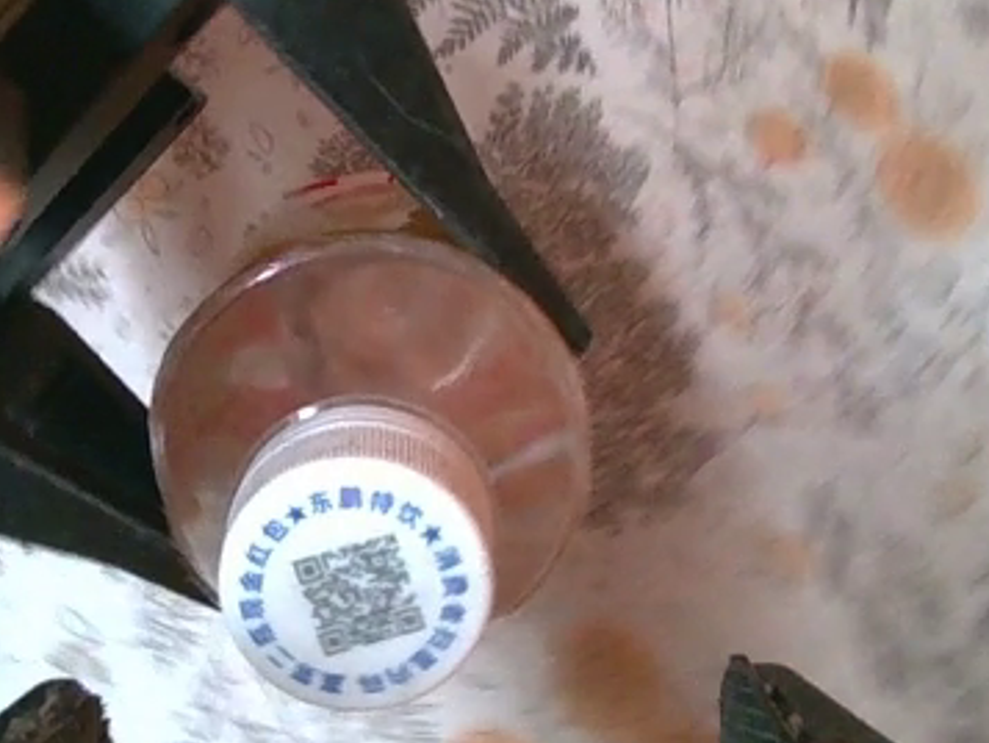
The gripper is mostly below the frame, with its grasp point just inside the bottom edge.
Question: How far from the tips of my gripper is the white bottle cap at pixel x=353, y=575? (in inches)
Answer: Around 0.9 in, I'd say.

